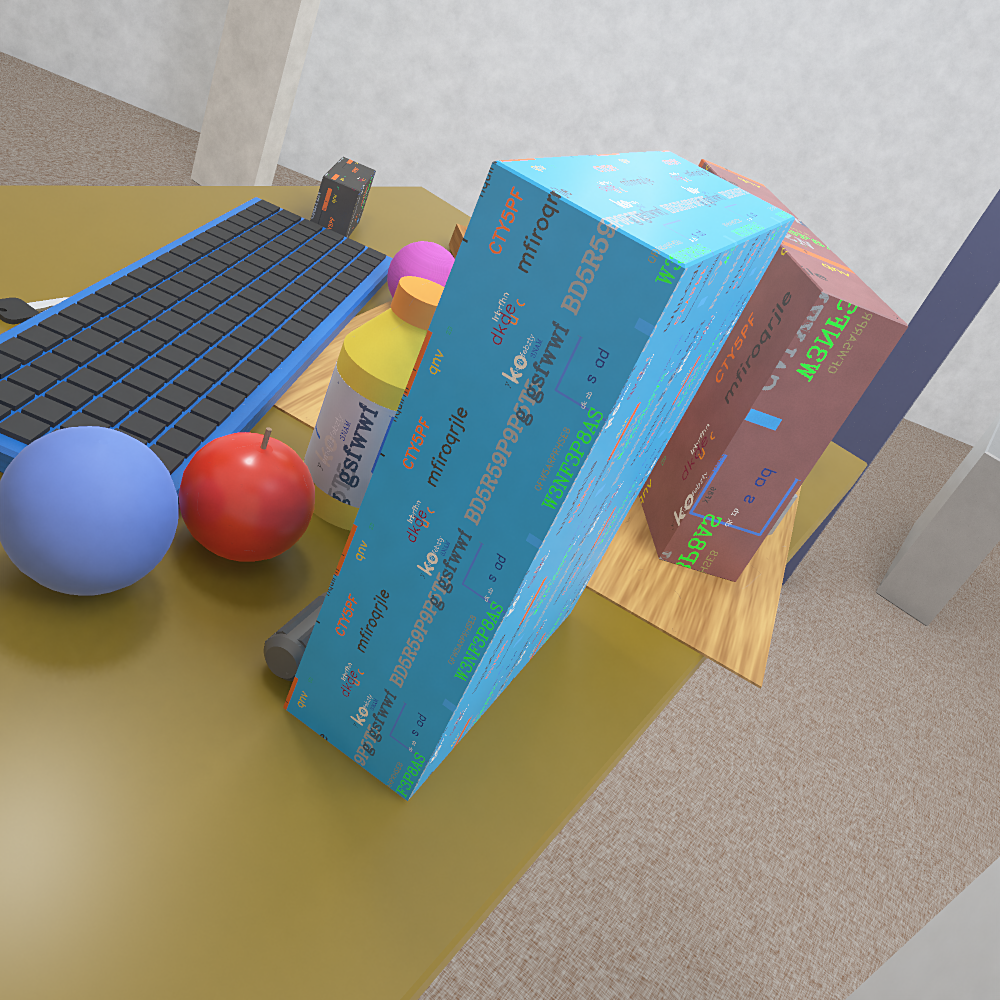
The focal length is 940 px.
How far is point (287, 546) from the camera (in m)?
0.42
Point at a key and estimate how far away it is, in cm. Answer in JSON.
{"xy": [23, 309], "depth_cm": 52.8}
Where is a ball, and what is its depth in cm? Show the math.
Location: (87, 510)
Edge pixels: (89, 426), (89, 594)
Apparent size = 594 − 426 = 168 px
Actual size ≈ 6.4 cm
Depth = focal length × actual size / apparent size = 940 × 6.4 / 168 = 35.8 cm
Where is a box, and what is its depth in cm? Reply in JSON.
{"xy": [524, 439], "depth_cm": 28.4}
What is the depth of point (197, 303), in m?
0.58
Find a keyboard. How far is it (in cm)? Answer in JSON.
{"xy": [187, 335], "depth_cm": 54.6}
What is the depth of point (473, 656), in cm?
32.1
